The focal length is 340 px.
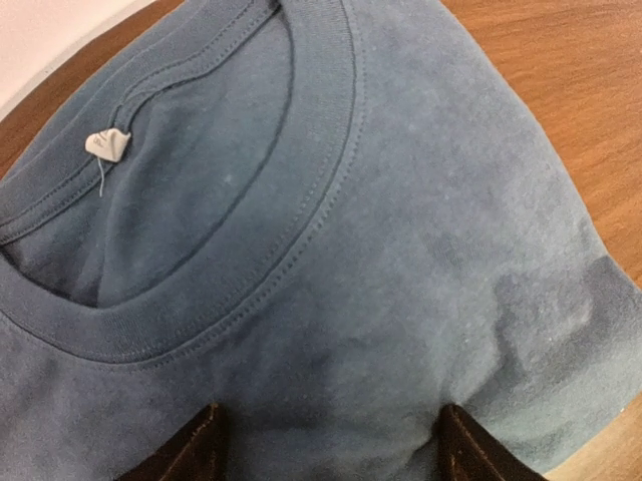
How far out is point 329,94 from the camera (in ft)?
0.324

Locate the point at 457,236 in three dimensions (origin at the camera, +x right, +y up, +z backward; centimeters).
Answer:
(3.8, 0.4, -9.6)

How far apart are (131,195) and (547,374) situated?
147 millimetres

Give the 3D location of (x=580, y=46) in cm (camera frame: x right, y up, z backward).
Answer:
(12.6, 10.2, -11.5)

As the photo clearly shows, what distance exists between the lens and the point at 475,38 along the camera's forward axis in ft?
0.379

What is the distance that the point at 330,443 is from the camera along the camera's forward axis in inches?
3.47

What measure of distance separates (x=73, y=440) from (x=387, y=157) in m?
0.152

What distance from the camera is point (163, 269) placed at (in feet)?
0.314

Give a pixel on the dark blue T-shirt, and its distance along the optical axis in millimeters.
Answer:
[401, 252], 96 millimeters

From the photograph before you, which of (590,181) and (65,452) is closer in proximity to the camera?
(65,452)

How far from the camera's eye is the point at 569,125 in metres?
0.111

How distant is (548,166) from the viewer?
3.89 inches

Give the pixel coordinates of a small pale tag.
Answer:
[106,145]

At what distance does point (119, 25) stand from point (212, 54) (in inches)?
3.21

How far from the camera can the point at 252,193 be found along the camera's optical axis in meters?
0.098

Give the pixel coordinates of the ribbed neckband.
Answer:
(321,200)

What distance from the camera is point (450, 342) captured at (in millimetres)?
92

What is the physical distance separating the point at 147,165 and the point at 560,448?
17.5 cm
